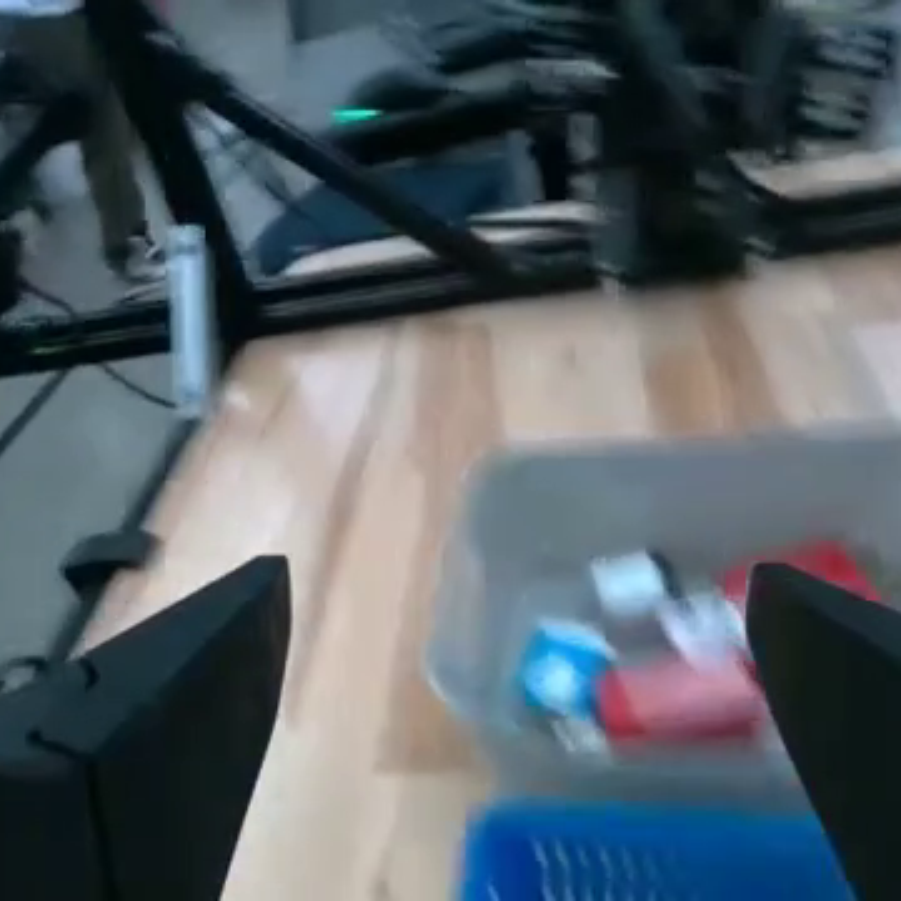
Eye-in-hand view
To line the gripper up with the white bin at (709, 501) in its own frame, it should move 0.11 m right and 0.09 m down.
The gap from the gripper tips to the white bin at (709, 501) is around 0.28 m.
